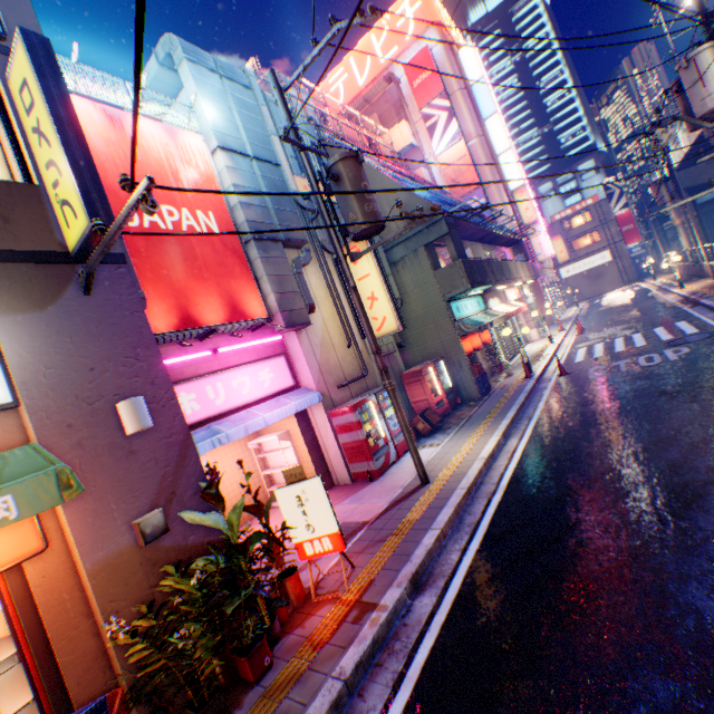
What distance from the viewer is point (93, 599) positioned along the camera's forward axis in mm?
4023

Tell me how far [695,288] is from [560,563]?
25.7 m

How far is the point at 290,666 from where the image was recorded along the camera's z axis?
14.0 ft

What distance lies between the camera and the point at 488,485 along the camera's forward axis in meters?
7.30

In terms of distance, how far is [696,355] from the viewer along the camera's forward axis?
34.3 ft

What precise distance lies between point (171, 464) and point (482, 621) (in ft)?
14.4

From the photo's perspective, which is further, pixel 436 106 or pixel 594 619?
pixel 436 106

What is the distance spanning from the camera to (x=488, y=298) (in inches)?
752

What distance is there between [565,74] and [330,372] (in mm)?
89772

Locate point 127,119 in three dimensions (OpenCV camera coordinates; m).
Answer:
(-4.95, -5.12, 7.70)

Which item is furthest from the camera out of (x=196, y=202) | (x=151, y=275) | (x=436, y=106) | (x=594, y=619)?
(x=436, y=106)

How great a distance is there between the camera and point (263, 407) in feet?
29.1

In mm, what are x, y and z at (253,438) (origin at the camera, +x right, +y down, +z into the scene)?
(-3146, 2500, 10883)

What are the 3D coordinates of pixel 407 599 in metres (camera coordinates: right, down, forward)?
(0.70, 3.33, 4.89)

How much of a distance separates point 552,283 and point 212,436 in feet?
144

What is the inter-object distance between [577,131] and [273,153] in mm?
83149

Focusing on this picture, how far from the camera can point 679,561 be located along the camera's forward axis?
3973 millimetres

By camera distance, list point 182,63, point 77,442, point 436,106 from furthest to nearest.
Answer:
point 436,106 → point 182,63 → point 77,442

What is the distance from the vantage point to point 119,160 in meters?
7.30

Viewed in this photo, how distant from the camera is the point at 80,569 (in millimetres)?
4055

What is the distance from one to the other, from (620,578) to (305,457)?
7502mm

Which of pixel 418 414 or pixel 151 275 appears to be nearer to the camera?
pixel 151 275

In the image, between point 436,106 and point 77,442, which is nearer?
point 77,442
